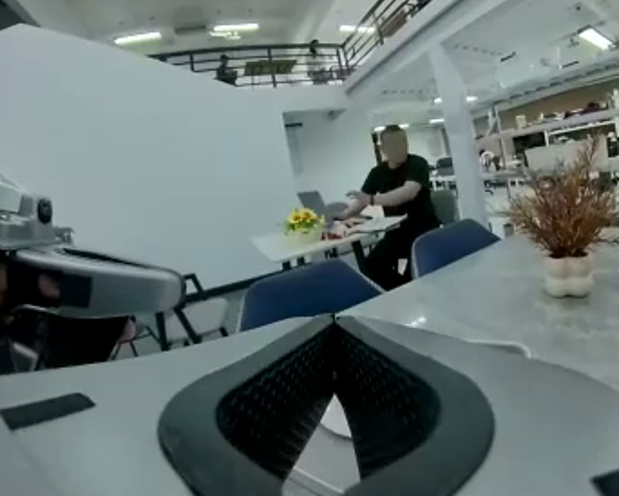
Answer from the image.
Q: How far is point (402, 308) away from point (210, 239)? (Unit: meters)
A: 2.618 m.
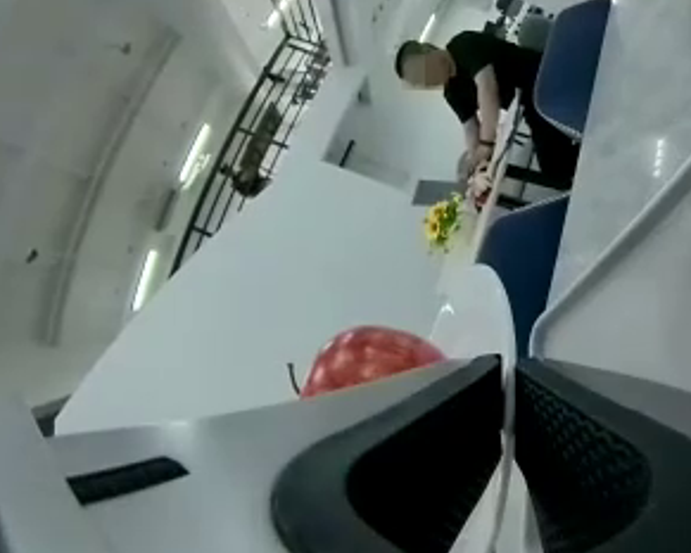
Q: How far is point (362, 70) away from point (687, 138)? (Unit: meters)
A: 4.772 m.
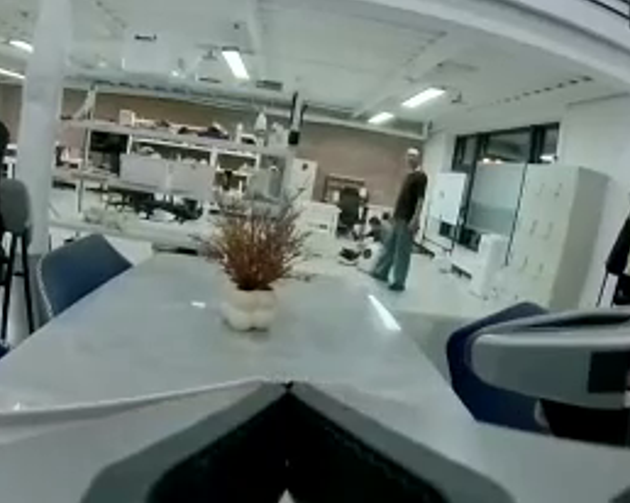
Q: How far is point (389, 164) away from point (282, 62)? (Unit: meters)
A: 2.108 m.
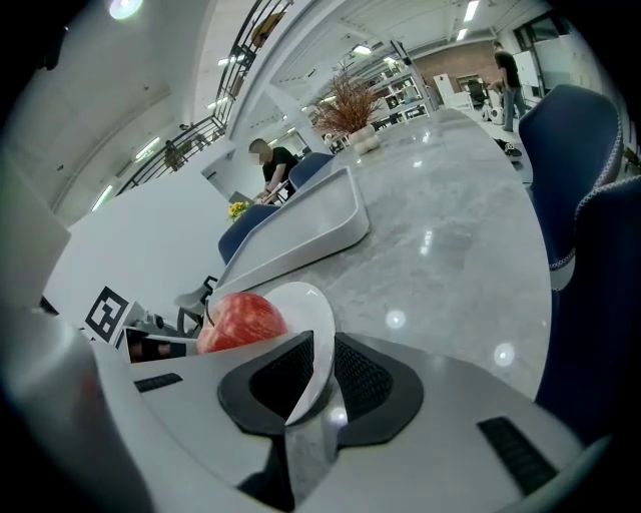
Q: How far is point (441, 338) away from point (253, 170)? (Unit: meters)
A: 5.587 m.
